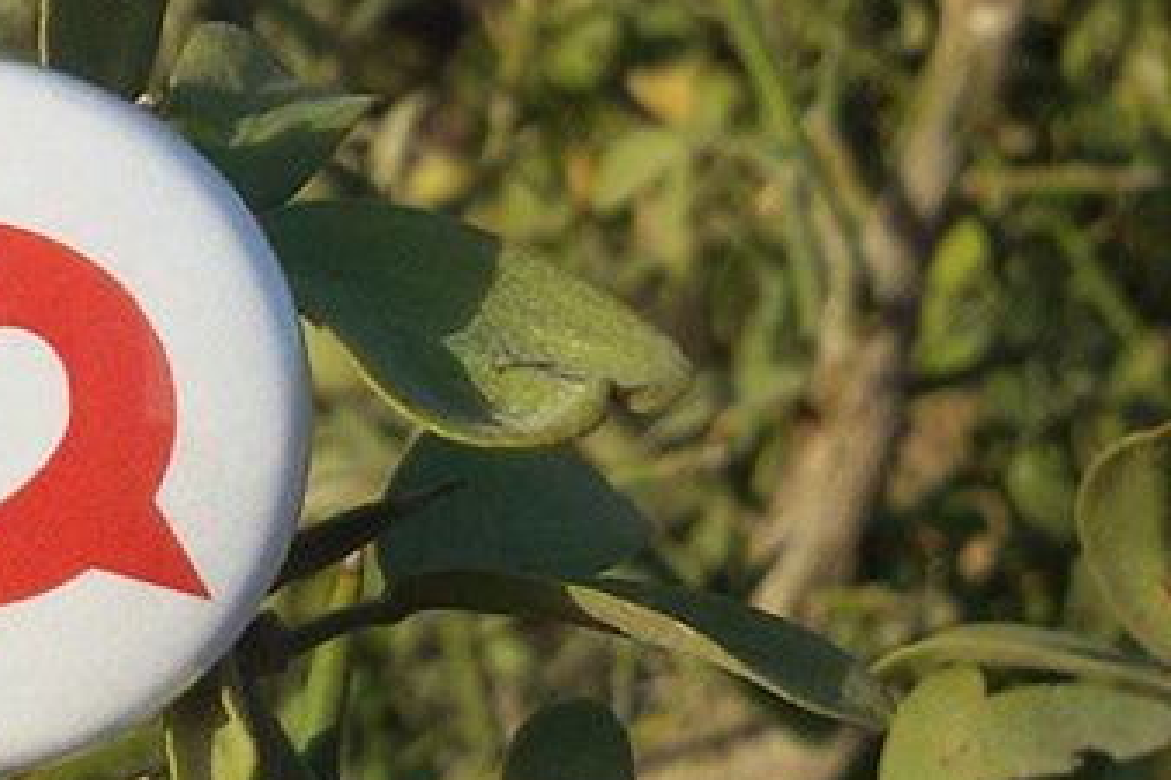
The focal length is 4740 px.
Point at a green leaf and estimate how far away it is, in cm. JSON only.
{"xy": [677, 632], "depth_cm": 25.8}
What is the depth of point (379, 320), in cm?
25.8
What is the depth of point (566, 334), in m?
0.26
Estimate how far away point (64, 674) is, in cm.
25.8
